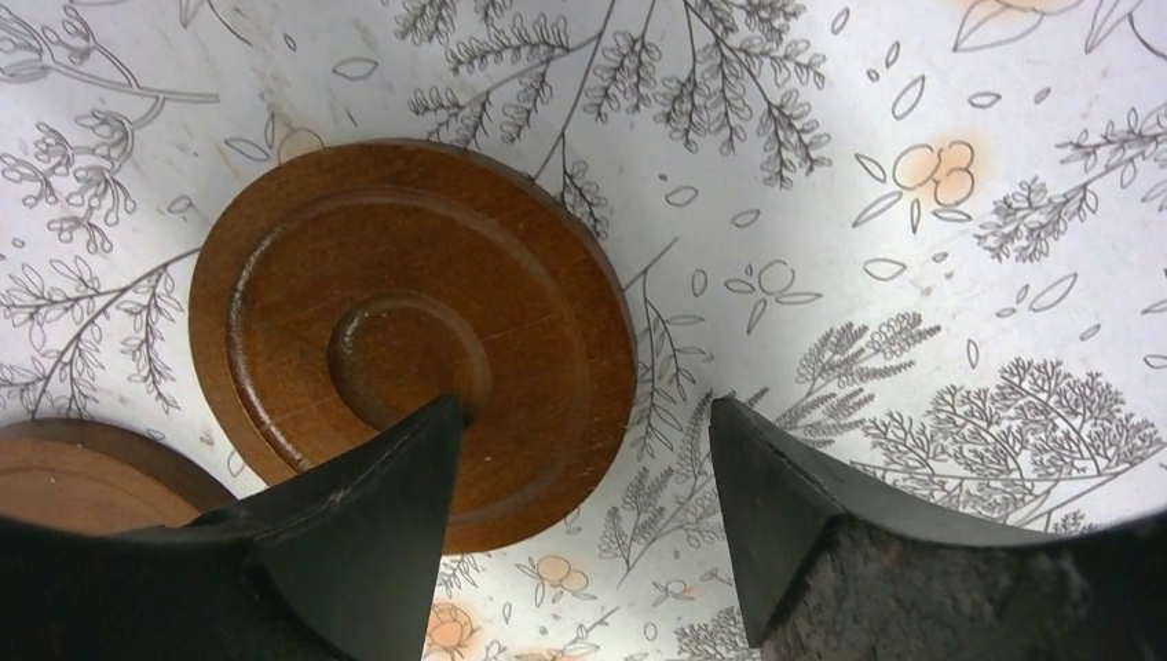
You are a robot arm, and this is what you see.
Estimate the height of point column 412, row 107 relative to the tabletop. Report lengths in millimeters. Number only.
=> 0
